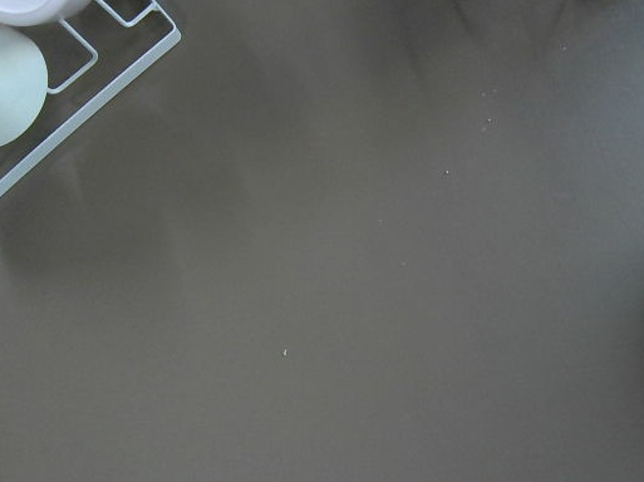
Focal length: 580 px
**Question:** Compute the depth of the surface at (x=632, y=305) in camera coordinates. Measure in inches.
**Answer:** 15.7 in

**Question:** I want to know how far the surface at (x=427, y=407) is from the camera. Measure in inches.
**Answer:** 15.6 in

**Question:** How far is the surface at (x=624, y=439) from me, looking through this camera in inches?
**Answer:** 15.3 in

